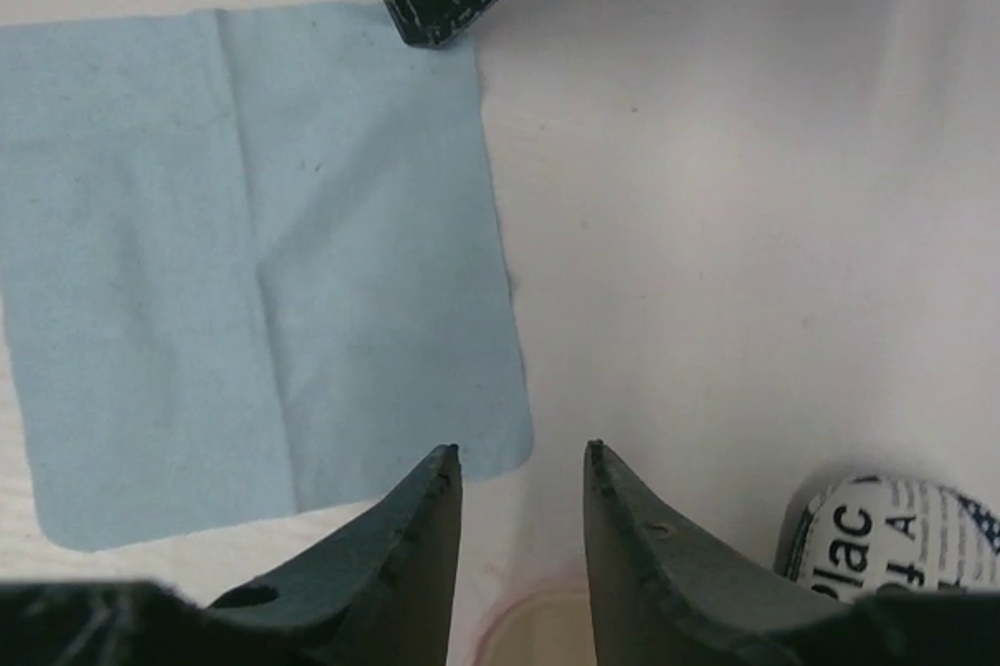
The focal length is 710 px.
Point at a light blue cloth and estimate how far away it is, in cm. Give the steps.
Pixel: (235, 177)
Edge pixels: (3, 295), (495, 219)
Size in pixels = sqrt((495 - 3)^2 + (295 - 219)^2) = 498 px
Real size: about 13.3 cm
Distance from the camera = focal length * real size / size in pixels = 710 * 13.3 / 498 = 19.0 cm
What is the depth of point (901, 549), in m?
0.186
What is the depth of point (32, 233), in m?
0.190
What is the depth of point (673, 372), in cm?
21.3
